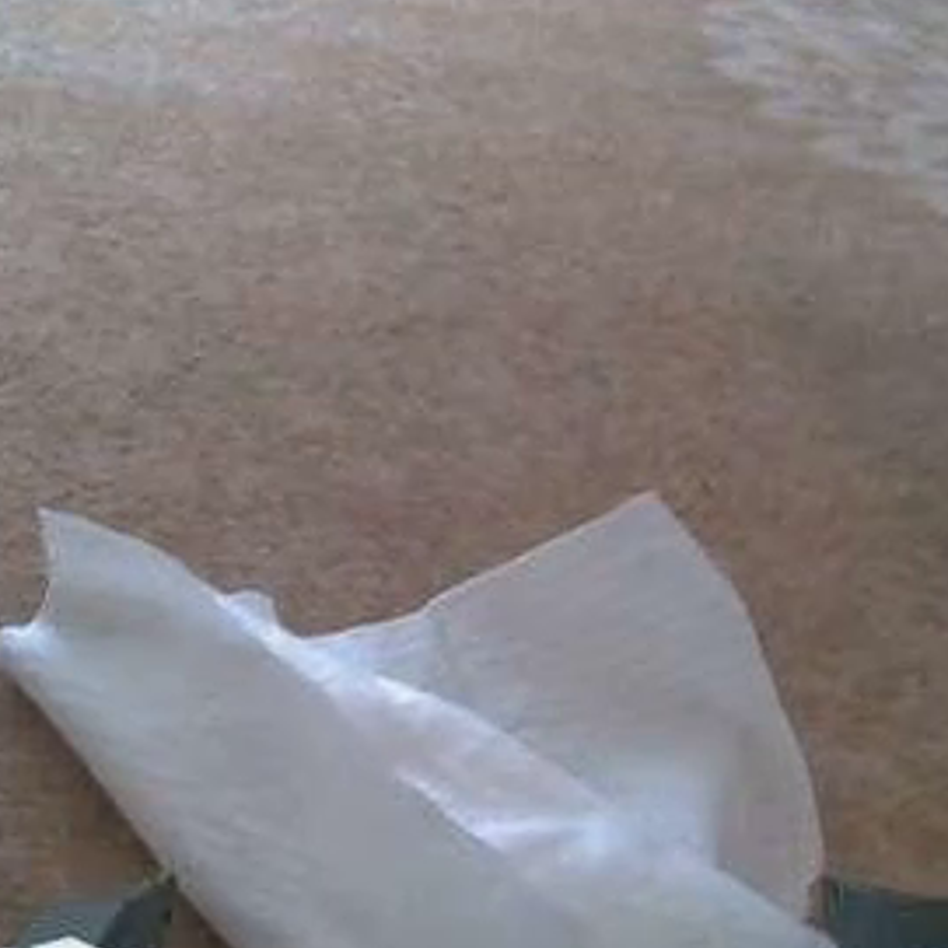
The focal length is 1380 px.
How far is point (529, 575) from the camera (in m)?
0.30
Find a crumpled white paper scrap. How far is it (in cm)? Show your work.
Location: (446, 757)
Edge pixels: (92, 775), (802, 754)
Size in pixels = √((802 − 92)² + (775 − 754)²) = 710 px
True size ≈ 13.6 cm
Depth = focal length × true size / size in pixels = 1380 × 13.6 / 710 = 26.4 cm
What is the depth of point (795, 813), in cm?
26.2
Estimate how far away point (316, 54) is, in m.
0.54
